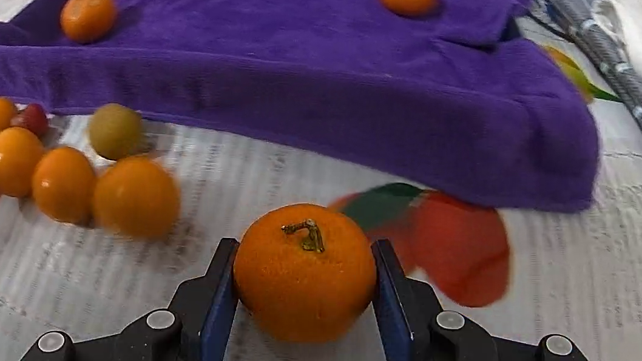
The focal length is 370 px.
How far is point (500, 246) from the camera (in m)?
0.13
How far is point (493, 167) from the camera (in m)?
0.14
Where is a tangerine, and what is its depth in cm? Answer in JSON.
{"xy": [303, 262], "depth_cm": 9.2}
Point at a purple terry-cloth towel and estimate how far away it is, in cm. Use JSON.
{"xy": [249, 26], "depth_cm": 21.9}
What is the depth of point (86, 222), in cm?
14.2
